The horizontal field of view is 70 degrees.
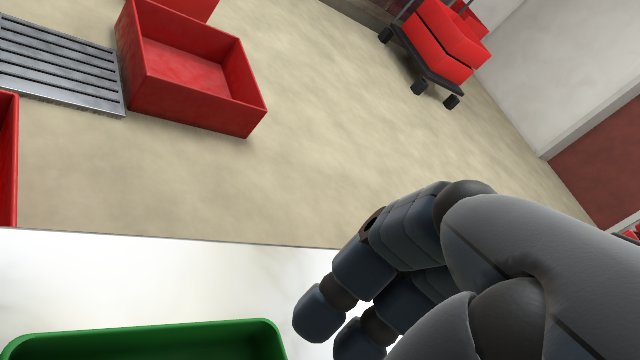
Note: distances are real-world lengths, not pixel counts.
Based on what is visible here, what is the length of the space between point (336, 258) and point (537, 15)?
664.3 centimetres

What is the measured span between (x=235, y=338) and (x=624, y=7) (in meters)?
6.274

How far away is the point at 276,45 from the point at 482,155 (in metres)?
2.237

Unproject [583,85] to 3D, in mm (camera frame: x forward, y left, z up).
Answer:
(5306, -3036, 1089)

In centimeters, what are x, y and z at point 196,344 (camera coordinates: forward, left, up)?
(24.0, 6.4, -8.6)

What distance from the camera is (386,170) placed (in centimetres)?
269.6

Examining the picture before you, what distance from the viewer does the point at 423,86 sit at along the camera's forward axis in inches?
155.55

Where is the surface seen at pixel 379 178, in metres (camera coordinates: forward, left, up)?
(2.575, -0.333, 0.008)

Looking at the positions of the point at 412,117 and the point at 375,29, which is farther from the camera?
the point at 375,29

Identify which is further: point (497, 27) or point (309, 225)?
point (497, 27)

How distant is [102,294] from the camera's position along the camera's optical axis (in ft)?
0.759

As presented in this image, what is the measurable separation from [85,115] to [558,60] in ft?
18.293

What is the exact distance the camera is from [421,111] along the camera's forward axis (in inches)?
150.41

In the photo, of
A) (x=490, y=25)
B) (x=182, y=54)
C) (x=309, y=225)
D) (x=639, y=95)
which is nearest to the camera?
(x=309, y=225)

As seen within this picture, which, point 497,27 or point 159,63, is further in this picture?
point 497,27

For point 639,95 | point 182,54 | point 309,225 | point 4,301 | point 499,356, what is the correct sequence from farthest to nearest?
point 639,95, point 182,54, point 309,225, point 4,301, point 499,356

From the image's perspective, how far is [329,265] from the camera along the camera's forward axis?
1.171 ft

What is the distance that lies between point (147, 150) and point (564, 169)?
528.7cm

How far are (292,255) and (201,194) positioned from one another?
4.443ft

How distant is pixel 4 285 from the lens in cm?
20.6

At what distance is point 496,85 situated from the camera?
6096mm

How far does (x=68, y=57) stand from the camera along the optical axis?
160.8 centimetres

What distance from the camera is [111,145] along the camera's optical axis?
1.515m
